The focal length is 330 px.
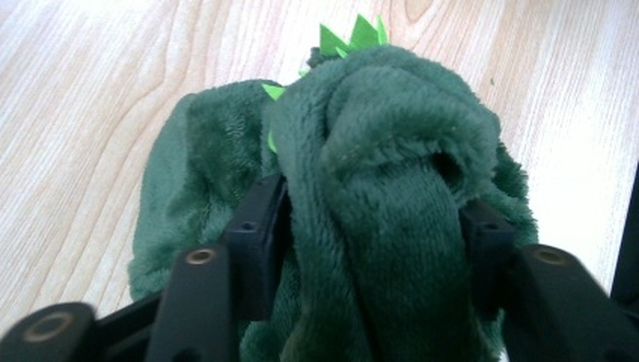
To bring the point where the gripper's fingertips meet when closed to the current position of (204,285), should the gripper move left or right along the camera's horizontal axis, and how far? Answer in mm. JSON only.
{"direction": "left", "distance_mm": 31}

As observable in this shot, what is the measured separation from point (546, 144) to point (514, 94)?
30 millimetres

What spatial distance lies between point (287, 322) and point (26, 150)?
17.6 centimetres

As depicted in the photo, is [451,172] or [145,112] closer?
[451,172]

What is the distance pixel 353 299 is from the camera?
7.7 centimetres

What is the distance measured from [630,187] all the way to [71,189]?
282mm

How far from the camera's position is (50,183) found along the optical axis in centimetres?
16.9

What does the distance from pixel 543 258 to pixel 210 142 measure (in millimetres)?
100

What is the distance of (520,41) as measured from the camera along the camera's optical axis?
0.572 feet

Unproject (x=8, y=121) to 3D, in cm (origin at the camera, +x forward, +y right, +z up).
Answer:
(17.5, -16.8, 3.2)

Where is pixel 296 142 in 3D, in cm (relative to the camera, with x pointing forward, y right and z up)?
(8.6, -0.6, 1.0)

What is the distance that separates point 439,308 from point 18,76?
0.776ft

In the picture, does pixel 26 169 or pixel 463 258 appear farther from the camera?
pixel 26 169

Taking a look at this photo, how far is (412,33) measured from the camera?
0.178 meters

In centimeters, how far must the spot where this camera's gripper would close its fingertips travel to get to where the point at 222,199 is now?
4.4

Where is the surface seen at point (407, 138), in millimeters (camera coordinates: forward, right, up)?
(77, 21, 10)

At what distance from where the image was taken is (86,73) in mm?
179

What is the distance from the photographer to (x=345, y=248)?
0.257ft

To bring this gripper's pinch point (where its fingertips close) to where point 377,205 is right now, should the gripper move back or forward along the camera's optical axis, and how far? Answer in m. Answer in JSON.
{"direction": "back", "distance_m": 0.038}

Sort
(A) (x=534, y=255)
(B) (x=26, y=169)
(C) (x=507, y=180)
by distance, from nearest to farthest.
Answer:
(A) (x=534, y=255) < (C) (x=507, y=180) < (B) (x=26, y=169)

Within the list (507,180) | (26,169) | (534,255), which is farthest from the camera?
(26,169)

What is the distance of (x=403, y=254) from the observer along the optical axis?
0.245 feet

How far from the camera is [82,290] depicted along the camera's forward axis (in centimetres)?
15.9

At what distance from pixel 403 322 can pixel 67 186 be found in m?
0.179

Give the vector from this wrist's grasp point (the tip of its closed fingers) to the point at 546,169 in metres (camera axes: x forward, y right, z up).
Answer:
(0.049, 0.104, 0.013)

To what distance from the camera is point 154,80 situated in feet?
0.582
